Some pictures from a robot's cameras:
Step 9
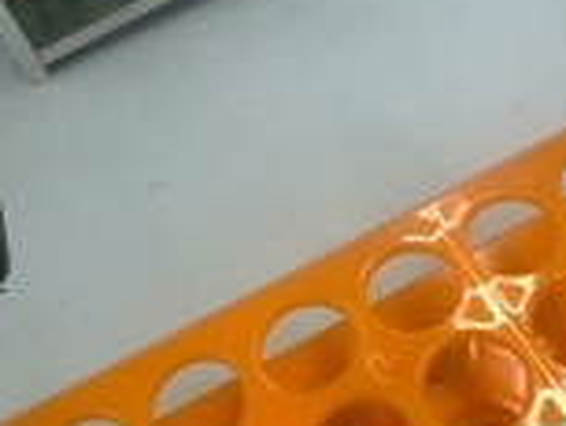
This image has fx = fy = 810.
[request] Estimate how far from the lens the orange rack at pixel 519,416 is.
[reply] 13.6 cm
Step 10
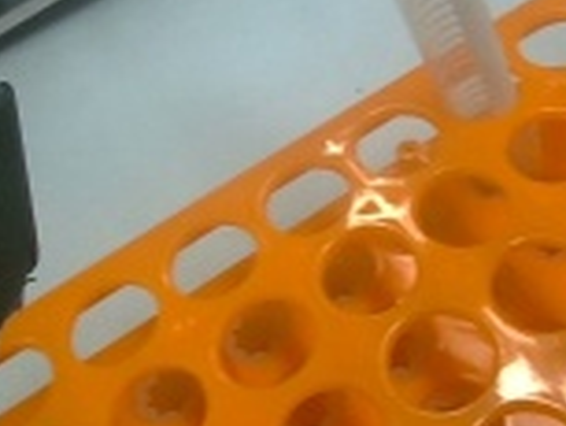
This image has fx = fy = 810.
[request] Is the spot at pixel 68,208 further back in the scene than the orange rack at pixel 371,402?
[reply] Yes
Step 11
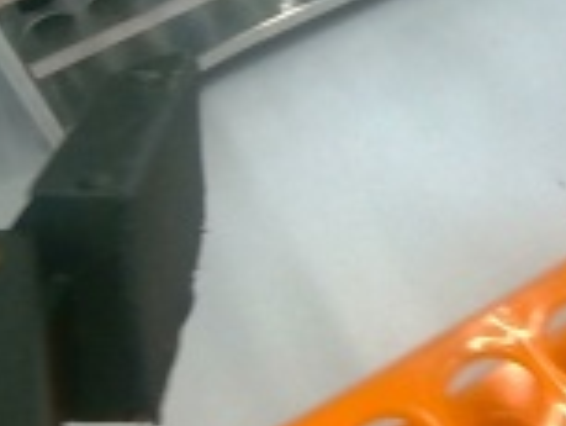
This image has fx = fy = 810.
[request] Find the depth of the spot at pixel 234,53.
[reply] 29.4 cm
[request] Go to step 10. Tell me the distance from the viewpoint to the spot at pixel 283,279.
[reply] 15.5 cm
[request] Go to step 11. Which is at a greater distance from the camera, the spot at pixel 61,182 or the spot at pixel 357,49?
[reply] The spot at pixel 357,49
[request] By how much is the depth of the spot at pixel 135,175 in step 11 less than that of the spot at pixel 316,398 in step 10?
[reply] 6.0 cm
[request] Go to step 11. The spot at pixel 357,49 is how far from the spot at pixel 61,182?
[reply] 22.8 cm
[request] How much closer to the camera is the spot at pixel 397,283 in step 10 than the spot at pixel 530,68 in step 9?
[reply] 9.2 cm
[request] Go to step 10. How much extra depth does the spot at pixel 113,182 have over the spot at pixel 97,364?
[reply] 9.1 cm
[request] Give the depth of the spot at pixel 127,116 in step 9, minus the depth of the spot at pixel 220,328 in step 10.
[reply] 12.2 cm
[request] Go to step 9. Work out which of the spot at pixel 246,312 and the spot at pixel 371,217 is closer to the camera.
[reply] The spot at pixel 246,312
